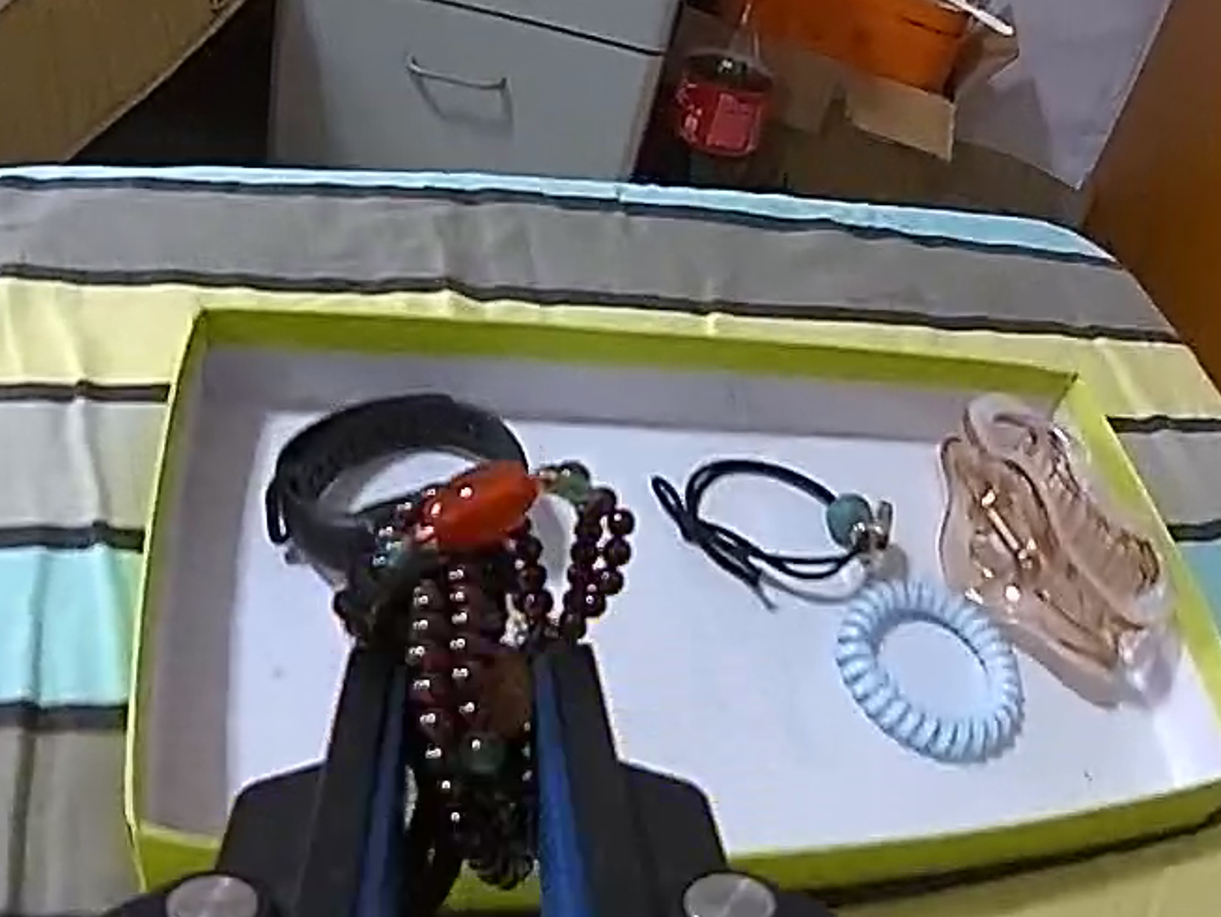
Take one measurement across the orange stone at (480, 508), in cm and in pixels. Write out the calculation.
Actual size ≈ 1.4 cm
Endpoints: (425, 543), (535, 474)
Size in pixels = √((535 - 425)² + (543 - 474)²) = 130 px
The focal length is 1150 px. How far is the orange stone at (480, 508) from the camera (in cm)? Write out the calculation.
Distance from the camera = focal length · actual size / size in pixels = 1150 · 1.4 / 130 = 12.4 cm
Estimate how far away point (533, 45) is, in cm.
105.8
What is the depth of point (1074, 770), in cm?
26.4
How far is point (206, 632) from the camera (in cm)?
26.0
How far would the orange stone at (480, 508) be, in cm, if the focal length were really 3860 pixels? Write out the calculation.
Distance from the camera = focal length · actual size / size in pixels = 3860 · 1.4 / 130 = 41.6 cm
